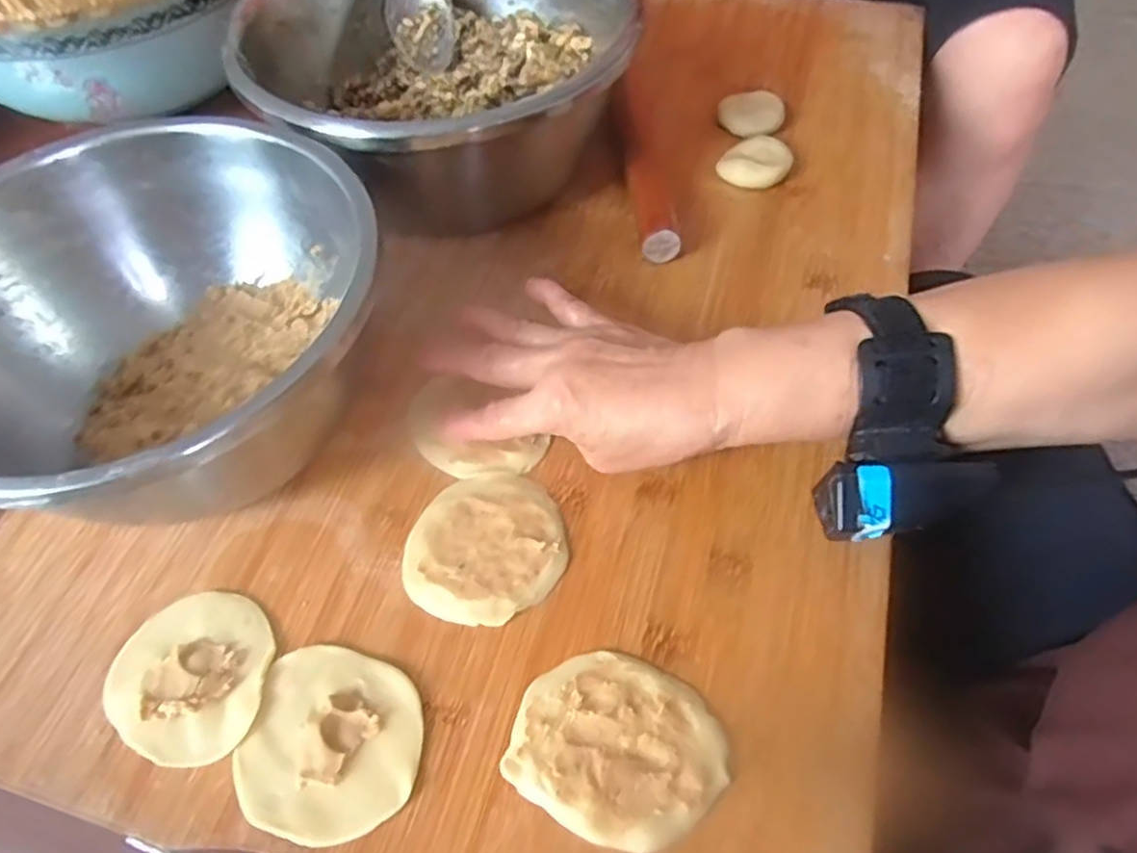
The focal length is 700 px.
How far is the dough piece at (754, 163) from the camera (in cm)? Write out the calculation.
Edge pixels: (715, 164), (793, 164)
Actual size ≈ 5.4 cm
Size in pixels = 793 - 715 = 78 px
Distance from the camera = focal length × actual size / size in pixels = 700 × 5.4 / 78 = 48.5 cm
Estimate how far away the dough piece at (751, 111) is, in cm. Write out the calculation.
Edge pixels: (716, 114), (786, 114)
Actual size ≈ 5.2 cm
Size in pixels = 786 - 716 = 70 px
Distance from the camera = focal length × actual size / size in pixels = 700 × 5.2 / 70 = 52.0 cm
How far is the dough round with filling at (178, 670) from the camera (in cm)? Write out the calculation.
Edge pixels: (191, 594), (190, 769)
Actual size ≈ 8.0 cm
Size in pixels = √((191 - 190)² + (769 - 594)²) = 175 px
Distance from the camera = focal length × actual size / size in pixels = 700 × 8.0 / 175 = 32.0 cm
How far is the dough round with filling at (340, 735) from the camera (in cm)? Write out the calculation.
Edge pixels: (328, 645), (328, 848)
Actual size ≈ 8.8 cm
Size in pixels = 848 - 645 = 203 px
Distance from the camera = focal length × actual size / size in pixels = 700 × 8.8 / 203 = 30.3 cm
